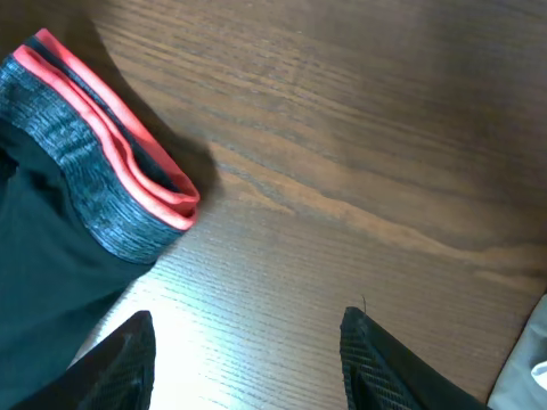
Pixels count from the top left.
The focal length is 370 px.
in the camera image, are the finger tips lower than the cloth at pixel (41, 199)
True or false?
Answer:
true
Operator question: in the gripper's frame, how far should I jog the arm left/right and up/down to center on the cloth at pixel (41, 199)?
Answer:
left 148 mm / down 37 mm
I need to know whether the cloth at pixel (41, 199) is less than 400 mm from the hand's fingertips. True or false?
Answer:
true
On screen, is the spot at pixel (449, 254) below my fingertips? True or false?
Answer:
false
